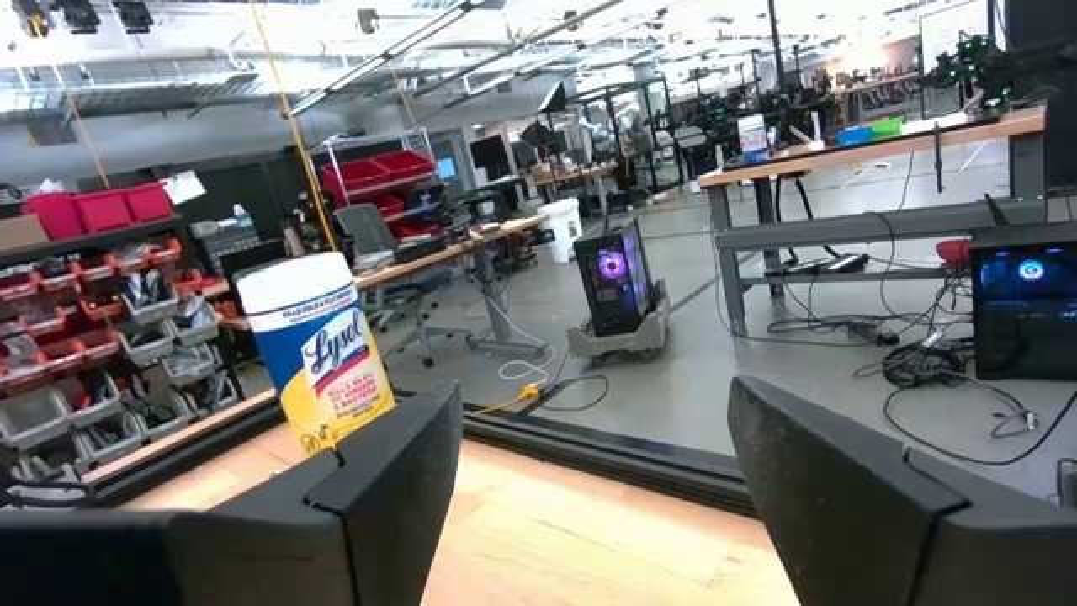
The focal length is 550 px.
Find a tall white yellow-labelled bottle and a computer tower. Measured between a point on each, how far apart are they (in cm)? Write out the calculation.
Tall white yellow-labelled bottle: pixel (297, 295), depth ~ 50.4 cm
Computer tower: pixel (611, 258), depth ~ 250.8 cm
Offset across the image ~ 58.3 cm
Depth offset = 250.8 - 50.4 = 200.4 cm
Distance = sqrt(offset across the image**2 + depth offset**2) = sqrt(58.3**2 + 200.4**2) = 208.7 cm
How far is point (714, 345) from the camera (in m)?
2.56
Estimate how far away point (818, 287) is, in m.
2.90
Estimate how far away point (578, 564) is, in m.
0.35
